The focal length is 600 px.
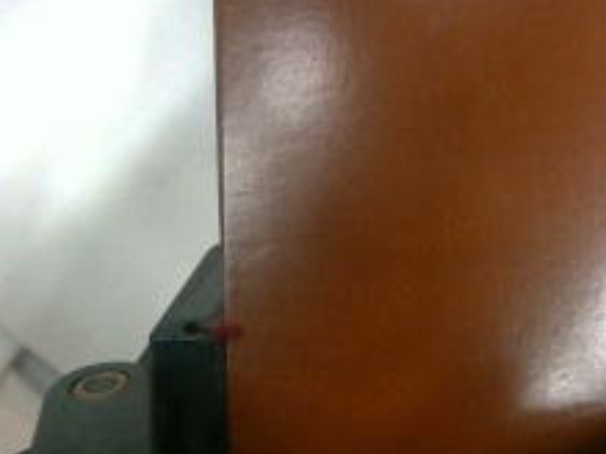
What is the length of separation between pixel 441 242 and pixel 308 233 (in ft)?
0.05

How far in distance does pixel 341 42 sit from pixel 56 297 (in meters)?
0.13

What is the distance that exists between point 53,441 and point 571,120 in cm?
6.9

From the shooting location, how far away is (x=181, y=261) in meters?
0.18

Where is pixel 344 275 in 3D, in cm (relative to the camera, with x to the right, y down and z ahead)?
(0.5, 0.6, 7.3)

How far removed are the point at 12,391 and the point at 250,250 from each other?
0.14m

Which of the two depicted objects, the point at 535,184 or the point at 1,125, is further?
the point at 1,125

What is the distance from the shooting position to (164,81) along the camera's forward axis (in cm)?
17.3

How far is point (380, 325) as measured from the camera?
0.07m

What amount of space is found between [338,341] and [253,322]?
0.01 metres

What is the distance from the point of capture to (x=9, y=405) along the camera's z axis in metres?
0.18

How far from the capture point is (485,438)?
0.229 ft

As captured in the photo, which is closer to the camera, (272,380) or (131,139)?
(272,380)

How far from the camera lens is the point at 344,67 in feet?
0.25

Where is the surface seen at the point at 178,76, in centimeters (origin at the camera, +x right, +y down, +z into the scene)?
(-3.4, -4.2, 17.4)

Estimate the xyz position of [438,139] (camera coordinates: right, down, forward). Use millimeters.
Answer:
(17, -11, 73)

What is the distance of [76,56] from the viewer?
170mm

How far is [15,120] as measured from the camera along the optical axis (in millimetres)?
170

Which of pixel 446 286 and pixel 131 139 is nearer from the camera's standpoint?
pixel 446 286

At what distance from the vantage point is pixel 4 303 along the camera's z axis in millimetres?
178

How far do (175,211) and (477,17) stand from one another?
12.0 cm
